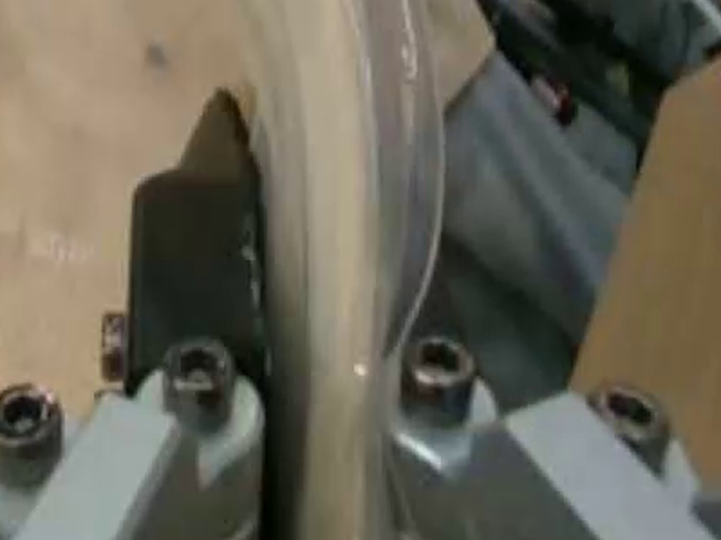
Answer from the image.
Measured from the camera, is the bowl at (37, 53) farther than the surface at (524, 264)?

no

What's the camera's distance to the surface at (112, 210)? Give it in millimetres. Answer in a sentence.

From the lens, the surface at (112, 210) is about 170 mm away.

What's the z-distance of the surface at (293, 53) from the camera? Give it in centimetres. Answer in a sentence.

Seen from the camera, the surface at (293, 53) lies at a depth of 12.4 cm.

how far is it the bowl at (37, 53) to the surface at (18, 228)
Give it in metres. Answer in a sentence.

The distance of the bowl at (37, 53) from the surface at (18, 228) is about 0.028 m.

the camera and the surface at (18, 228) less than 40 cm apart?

yes

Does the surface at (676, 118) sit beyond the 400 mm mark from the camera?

yes

